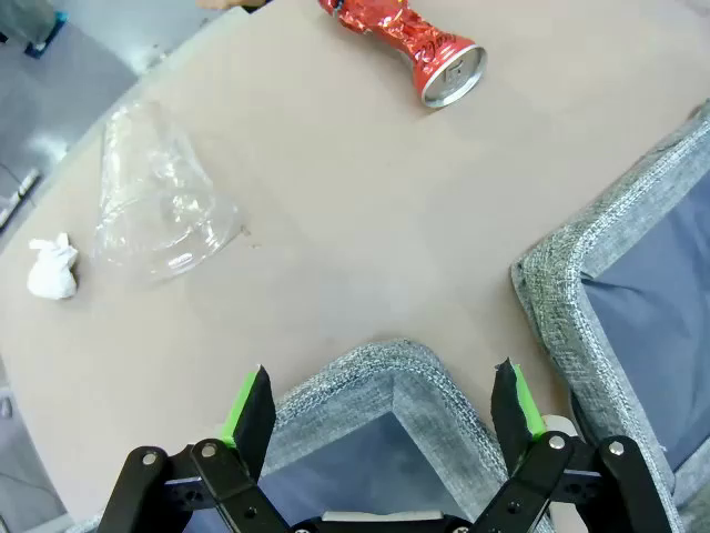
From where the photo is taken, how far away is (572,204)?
0.229 meters

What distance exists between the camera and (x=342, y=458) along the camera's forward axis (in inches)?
8.96

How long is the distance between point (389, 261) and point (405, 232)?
0.066ft

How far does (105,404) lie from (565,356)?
32.4 cm

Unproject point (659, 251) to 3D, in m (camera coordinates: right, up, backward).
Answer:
(0.198, 0.014, -0.211)

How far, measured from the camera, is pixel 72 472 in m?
0.268

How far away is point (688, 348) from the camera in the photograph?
0.655 feet

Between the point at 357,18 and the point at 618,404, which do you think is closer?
the point at 618,404

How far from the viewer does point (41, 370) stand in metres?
0.284

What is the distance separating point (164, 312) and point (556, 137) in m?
0.298

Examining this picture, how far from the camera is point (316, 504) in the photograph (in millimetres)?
227

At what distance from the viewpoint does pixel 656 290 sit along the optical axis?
0.209 meters

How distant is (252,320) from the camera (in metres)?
0.254

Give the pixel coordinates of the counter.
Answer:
(366, 222)

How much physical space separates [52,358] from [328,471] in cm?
26.7

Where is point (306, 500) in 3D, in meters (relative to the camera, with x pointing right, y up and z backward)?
(-0.033, -0.146, -0.228)

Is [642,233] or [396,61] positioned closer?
[642,233]

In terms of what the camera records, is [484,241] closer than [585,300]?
No
